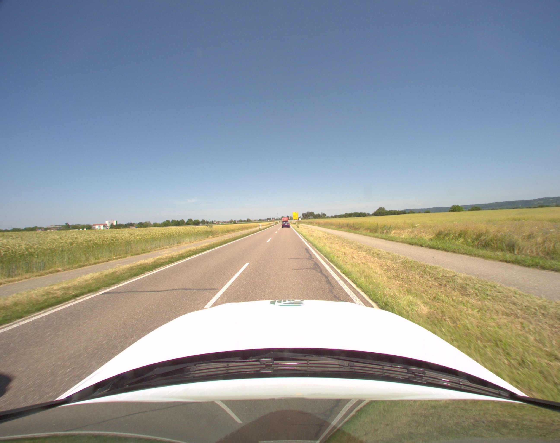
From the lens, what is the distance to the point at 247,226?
208ft

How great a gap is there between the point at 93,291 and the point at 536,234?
532 inches

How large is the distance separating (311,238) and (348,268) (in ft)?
34.6

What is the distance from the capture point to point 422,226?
58.1 ft

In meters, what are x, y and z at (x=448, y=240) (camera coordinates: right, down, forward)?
(9.36, 1.12, 11.91)

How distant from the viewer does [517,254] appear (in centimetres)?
732

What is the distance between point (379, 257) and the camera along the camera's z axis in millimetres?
9201

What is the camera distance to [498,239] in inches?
362

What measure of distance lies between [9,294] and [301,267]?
5.90m

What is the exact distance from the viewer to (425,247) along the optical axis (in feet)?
38.4

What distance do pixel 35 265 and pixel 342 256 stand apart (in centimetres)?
811

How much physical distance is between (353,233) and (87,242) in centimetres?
2269

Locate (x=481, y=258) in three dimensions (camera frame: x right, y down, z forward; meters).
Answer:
(7.72, 1.48, 8.18)

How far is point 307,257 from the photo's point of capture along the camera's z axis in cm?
860

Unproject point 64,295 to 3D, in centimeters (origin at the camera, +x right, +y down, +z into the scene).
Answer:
(-248, 83, 236)

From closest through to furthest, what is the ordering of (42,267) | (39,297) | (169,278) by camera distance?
(39,297) < (42,267) < (169,278)

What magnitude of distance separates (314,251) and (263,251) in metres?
2.55

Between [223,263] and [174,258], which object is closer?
[223,263]

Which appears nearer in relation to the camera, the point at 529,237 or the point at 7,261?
the point at 7,261

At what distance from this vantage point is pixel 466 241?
10.8m

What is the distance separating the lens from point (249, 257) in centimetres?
884

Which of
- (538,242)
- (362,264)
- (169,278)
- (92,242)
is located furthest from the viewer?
(92,242)

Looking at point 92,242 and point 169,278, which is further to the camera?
point 92,242
